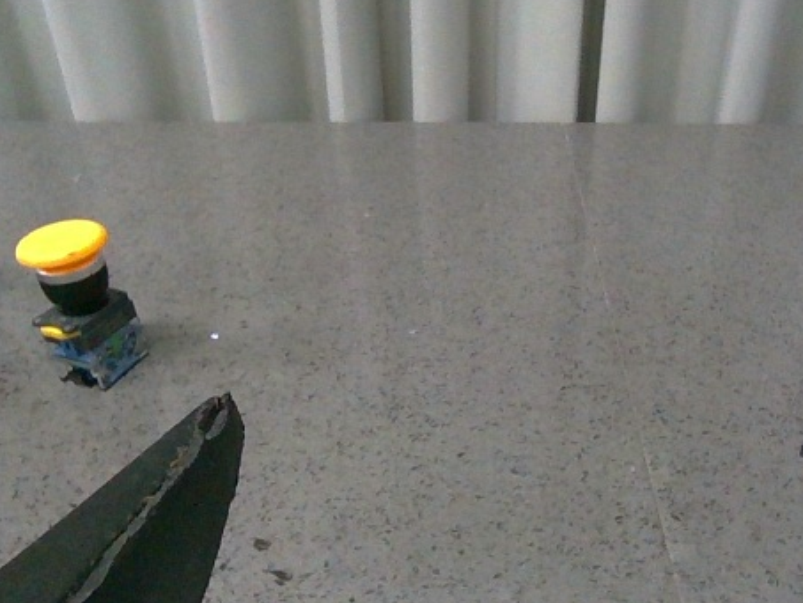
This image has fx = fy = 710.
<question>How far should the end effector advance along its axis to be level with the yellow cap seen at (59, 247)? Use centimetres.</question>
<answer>Around 19.7 centimetres.</answer>
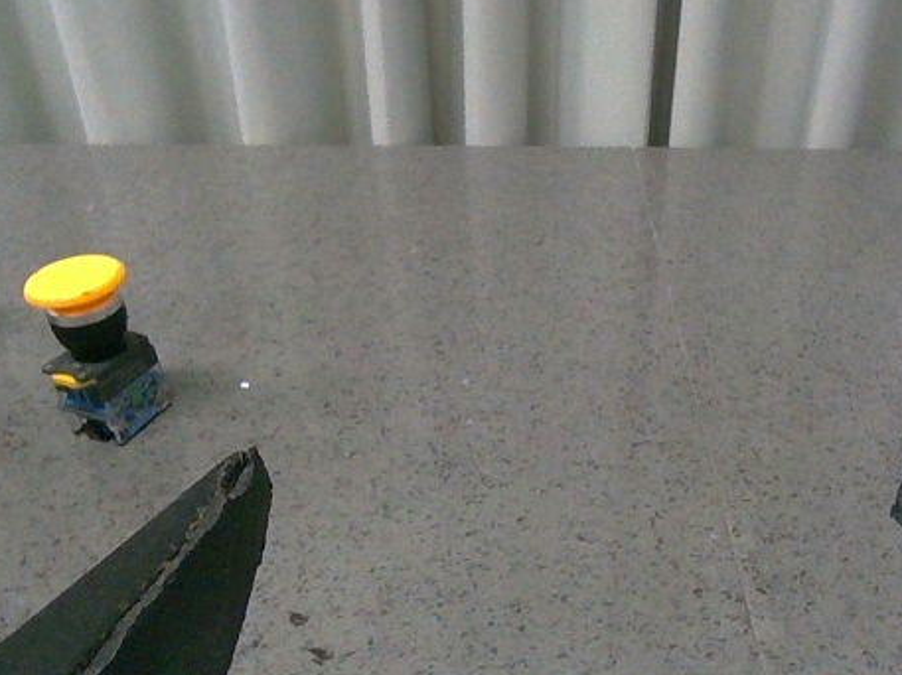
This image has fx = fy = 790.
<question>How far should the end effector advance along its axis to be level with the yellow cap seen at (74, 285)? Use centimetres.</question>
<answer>Around 19.7 centimetres.</answer>
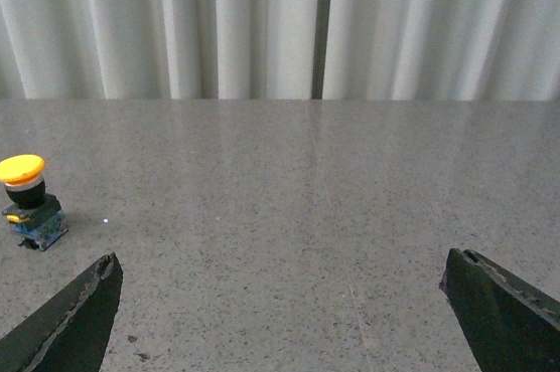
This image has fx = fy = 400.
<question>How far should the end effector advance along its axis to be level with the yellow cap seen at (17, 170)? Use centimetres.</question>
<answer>Around 19.7 centimetres.</answer>
